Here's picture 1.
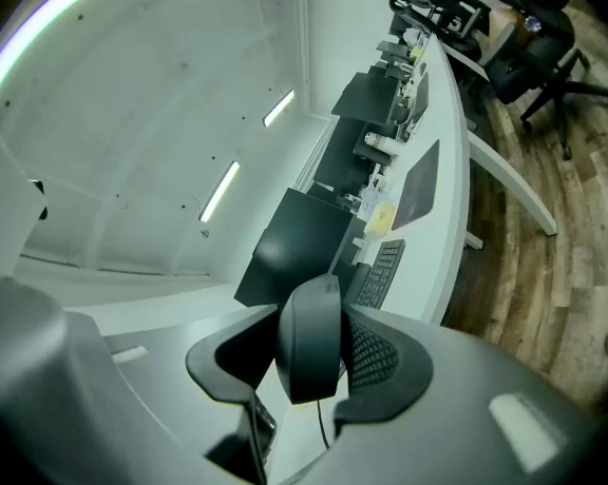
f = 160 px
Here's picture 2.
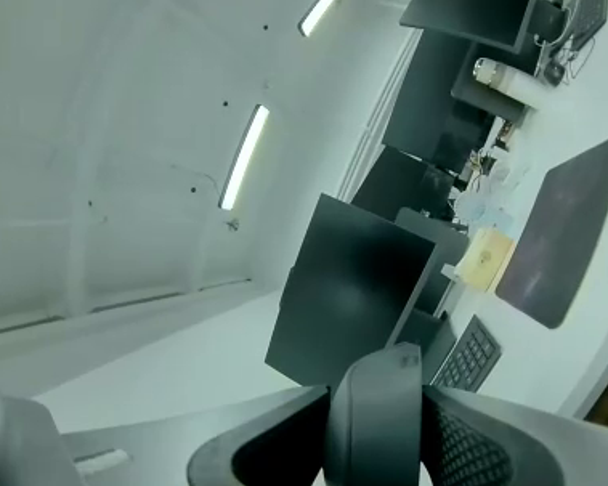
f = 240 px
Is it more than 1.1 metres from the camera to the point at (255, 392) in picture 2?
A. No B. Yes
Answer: B.
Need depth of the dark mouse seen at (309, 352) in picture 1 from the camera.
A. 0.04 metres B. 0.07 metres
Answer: B.
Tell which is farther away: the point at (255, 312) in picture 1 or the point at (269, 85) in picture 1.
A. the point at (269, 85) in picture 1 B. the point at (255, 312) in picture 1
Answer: A.
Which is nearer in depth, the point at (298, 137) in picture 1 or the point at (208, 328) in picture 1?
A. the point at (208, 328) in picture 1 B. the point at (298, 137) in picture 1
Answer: A.
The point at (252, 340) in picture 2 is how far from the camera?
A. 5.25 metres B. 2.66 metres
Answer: B.
